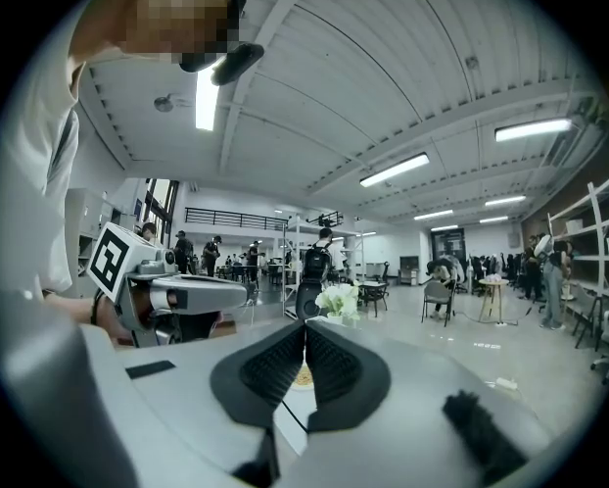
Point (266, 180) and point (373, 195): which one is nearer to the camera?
point (266, 180)
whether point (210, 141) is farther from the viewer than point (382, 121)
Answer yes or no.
yes
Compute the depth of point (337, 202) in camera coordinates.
approx. 4.02 m
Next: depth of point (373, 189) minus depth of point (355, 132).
approx. 1.64 m
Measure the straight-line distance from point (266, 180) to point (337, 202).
approx. 2.05 m
